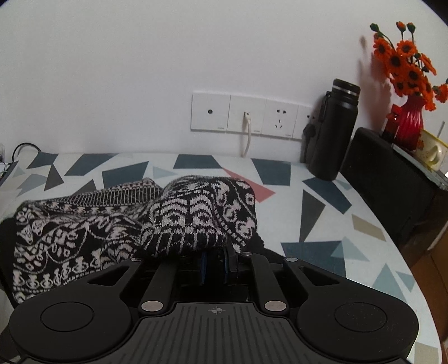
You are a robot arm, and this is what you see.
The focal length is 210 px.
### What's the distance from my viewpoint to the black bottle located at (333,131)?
Depth: 41.2 centimeters.

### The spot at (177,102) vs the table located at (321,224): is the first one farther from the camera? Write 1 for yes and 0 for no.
1

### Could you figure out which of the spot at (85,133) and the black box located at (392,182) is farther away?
The spot at (85,133) is deeper.

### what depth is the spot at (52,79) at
Estimated at 36.7 centimeters.

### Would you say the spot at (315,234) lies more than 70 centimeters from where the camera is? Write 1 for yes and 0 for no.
0

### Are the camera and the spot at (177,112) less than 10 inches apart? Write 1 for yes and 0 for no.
0

